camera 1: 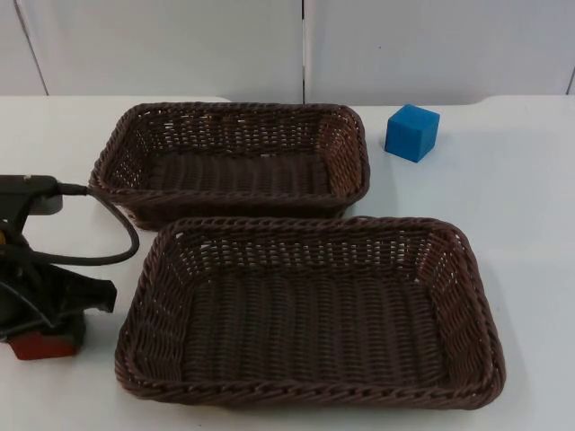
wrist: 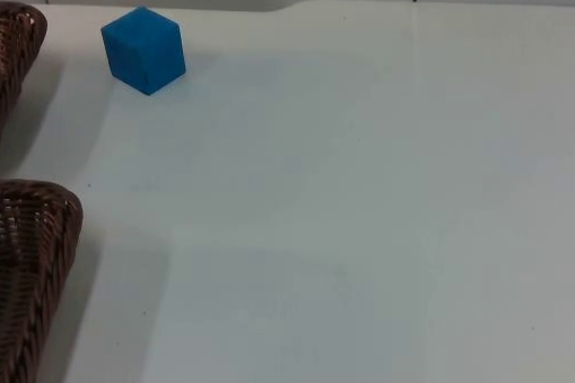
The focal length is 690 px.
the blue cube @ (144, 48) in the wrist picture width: 74 mm
